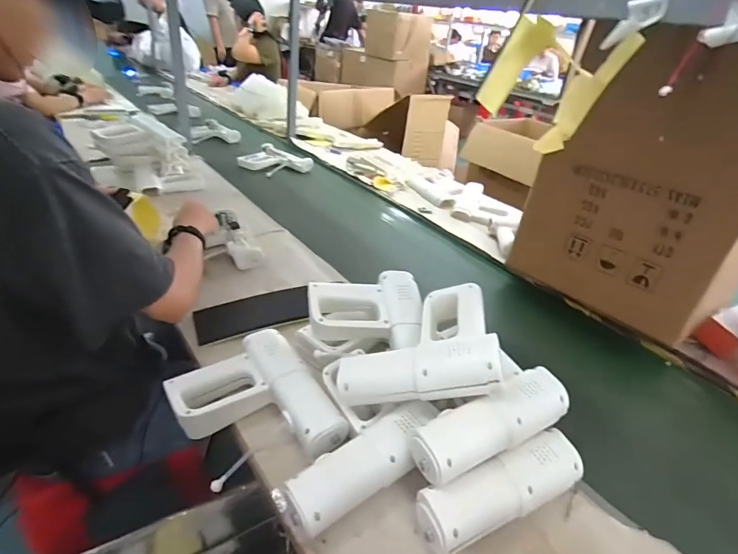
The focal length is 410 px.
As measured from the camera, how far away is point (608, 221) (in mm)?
775

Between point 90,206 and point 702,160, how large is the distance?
91.6cm

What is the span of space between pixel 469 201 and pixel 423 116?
1101mm

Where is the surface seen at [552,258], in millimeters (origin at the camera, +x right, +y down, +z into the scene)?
(391, -40, 865)

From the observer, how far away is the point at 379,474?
47.6cm

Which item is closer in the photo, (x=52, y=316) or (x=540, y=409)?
(x=540, y=409)

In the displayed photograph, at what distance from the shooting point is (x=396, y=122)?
2.61 m

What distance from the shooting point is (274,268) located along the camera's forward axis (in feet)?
2.94

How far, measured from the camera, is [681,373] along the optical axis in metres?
0.77

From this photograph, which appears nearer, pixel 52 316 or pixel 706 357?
pixel 52 316

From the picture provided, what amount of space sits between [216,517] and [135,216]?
2.377 ft

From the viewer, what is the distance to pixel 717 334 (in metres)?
0.79

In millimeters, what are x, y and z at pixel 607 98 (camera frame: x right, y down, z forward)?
(426, -317, 722)

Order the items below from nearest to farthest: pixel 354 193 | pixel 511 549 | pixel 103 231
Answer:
pixel 511 549, pixel 103 231, pixel 354 193

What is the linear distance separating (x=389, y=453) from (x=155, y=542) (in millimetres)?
743

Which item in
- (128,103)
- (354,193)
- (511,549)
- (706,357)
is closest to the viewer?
(511,549)

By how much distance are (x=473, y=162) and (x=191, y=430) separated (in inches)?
75.78

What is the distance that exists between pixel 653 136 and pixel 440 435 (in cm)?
62.2

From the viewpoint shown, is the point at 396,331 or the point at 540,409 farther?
the point at 396,331

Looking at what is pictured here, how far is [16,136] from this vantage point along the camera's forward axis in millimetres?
455

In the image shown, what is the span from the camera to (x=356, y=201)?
4.466ft

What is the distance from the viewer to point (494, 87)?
0.44 m

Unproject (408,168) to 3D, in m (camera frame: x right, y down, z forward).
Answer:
(0.151, -0.410, 1.535)
